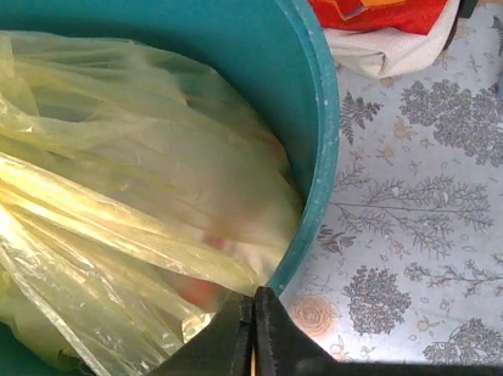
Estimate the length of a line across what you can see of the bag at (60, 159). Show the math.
Physical span ≈ 15.8 cm
Edges: (14, 331), (94, 39)
Apparent span = √((94 − 14)² + (331 − 39)²) = 303 px
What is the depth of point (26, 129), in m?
0.16
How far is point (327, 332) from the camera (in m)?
0.42
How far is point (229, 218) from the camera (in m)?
0.27
